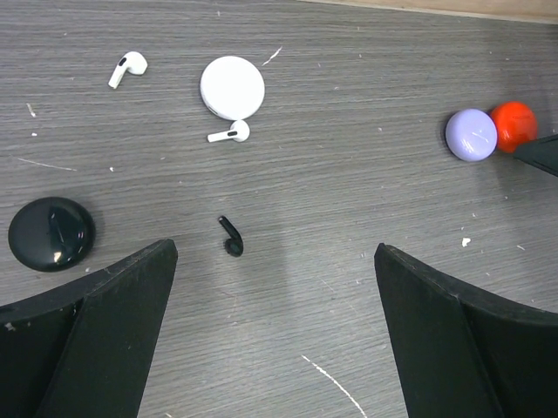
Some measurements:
If y counts upward from the bottom of the image, does min(y of the black disc seen at (51,235), y of the white disc seen at (231,84)) equal the y of the black disc seen at (51,235)?
yes
Which way should a virtual pan shift the view, right or left, so that the black disc seen at (51,235) drifts toward the edge?
right
Suppose the camera were aimed squarely at the white disc seen at (231,84). Which way, left or right, should it pan to center the white earbud seen at (132,63)?
left
Would a robot that believes the white earbud seen at (132,63) is further left than the white disc seen at (231,84) in this view be mistaken?
no
